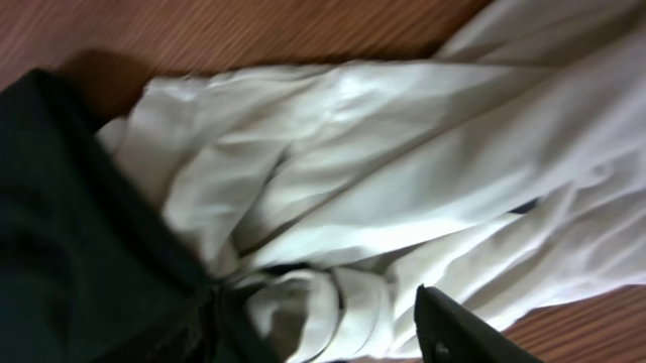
[INFO] the spot at x=461, y=208 depth: 0.118 metres
[INFO] viewer distance to the spot at x=600, y=175: 0.121 metres
[INFO] measured depth of the spot at x=573, y=104: 0.108 metres
[INFO] the spot at x=406, y=124 depth (from camera): 0.127 metres
